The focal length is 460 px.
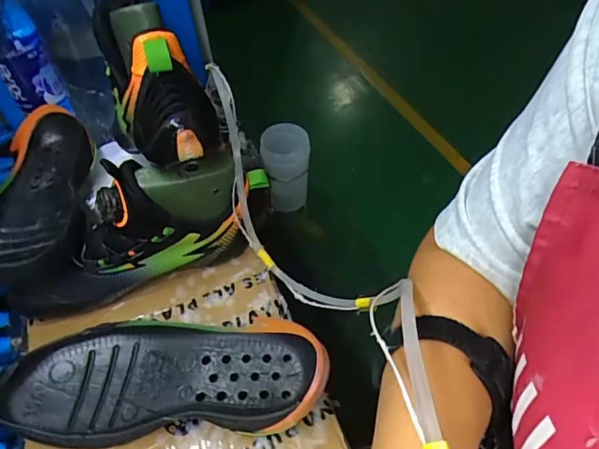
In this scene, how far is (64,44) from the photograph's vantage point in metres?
0.521

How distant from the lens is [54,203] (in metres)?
0.453

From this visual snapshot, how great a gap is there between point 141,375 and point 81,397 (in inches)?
1.83

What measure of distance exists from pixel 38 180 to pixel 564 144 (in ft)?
1.592

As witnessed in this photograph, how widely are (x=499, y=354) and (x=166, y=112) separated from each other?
0.275m

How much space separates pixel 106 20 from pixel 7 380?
29.6cm

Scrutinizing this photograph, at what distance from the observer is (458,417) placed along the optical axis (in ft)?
0.689

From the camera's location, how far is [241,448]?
347 millimetres

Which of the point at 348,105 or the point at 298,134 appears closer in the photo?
the point at 298,134

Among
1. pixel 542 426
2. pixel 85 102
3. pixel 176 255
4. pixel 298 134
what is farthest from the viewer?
pixel 298 134

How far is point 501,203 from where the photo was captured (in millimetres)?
258

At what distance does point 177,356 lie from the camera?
38.1cm

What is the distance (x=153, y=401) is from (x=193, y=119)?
0.728 ft

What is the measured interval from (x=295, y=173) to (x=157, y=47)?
16.00 inches

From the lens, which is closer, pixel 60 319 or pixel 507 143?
pixel 507 143

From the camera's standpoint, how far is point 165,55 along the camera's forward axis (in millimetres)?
314

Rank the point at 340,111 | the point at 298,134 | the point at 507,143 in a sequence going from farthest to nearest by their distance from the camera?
the point at 340,111
the point at 298,134
the point at 507,143

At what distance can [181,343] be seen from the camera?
386 millimetres

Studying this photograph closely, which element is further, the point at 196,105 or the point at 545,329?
the point at 196,105

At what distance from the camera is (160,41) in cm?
31.4

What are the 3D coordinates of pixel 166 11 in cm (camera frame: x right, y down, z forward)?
(-18.4, -29.5, 63.4)

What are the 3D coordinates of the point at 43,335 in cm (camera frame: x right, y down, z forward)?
(-24.1, 10.4, 42.9)

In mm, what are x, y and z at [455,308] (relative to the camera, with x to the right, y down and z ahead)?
(92, 50, 268)
